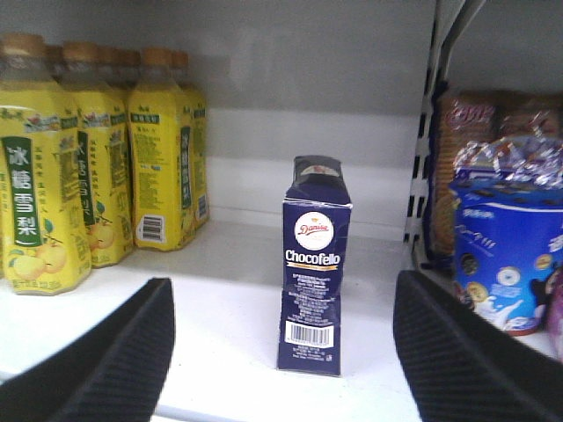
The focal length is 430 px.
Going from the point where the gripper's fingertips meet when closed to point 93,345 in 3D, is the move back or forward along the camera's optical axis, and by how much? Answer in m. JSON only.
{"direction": "back", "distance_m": 0.041}

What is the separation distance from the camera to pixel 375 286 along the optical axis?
425 mm

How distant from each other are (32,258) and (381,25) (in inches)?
16.49

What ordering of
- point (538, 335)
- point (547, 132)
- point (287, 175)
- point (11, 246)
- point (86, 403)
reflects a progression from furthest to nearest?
point (287, 175) > point (547, 132) > point (11, 246) > point (538, 335) > point (86, 403)

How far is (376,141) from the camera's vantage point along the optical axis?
0.523 m

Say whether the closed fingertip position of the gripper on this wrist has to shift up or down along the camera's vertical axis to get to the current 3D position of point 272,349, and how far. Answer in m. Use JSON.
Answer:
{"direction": "down", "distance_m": 0.082}

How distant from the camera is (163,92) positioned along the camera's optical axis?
17.65 inches

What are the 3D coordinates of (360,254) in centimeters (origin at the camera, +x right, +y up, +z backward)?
(9.2, -6.6, -50.3)

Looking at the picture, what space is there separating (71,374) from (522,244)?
1.038ft

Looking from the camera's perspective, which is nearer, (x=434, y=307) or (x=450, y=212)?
(x=434, y=307)

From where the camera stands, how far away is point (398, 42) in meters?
0.486

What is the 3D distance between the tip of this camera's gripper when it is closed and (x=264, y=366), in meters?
0.199

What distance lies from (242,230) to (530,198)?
342 mm

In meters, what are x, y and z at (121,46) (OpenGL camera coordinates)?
(-0.202, 0.193, -0.555)

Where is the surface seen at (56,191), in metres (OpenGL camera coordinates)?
(-0.186, 0.005, -0.362)

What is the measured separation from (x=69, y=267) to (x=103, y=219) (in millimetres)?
61

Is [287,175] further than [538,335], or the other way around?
[287,175]

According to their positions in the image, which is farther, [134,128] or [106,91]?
[134,128]

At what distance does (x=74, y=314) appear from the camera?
1.159ft

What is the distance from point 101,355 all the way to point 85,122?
0.367 meters

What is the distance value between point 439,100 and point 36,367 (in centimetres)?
45.3

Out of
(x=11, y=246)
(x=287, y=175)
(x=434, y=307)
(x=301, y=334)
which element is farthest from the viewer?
(x=287, y=175)

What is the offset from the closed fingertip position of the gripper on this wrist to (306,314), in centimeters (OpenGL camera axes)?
(1.6, -4.4, -15.4)

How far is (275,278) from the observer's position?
1.425 feet

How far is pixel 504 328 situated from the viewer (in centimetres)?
33.5

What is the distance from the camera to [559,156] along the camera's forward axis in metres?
0.400

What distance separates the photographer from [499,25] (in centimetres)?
45.5
